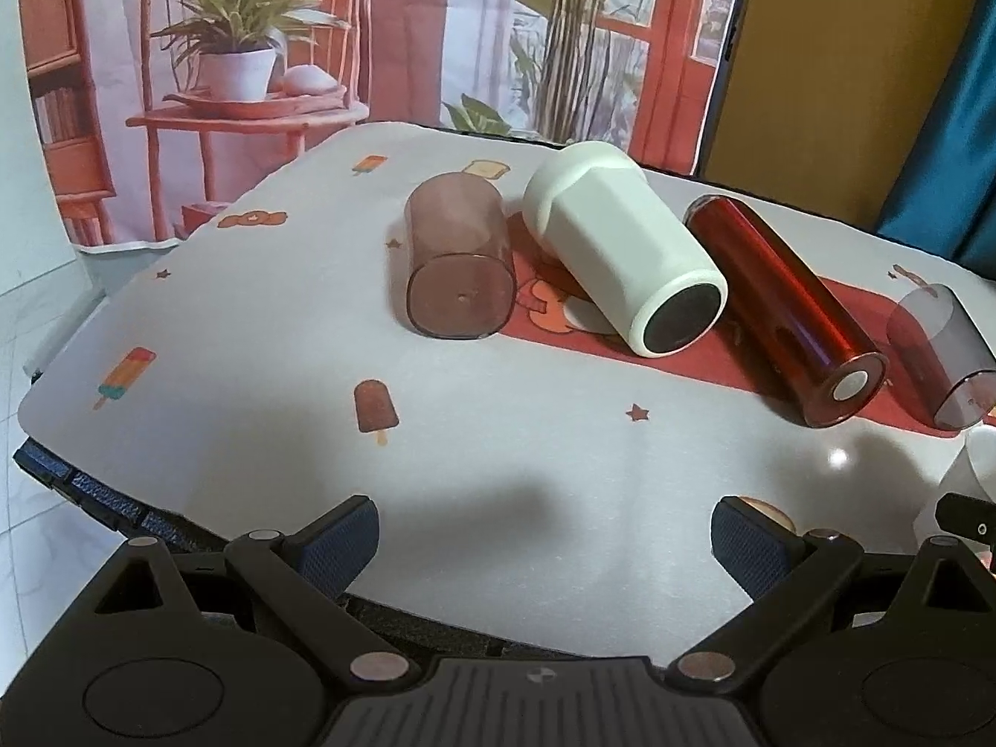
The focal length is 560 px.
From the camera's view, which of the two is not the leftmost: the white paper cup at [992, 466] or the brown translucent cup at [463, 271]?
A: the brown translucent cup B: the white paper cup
B
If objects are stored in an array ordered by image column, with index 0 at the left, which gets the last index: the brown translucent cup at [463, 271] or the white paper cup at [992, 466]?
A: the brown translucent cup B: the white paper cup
B
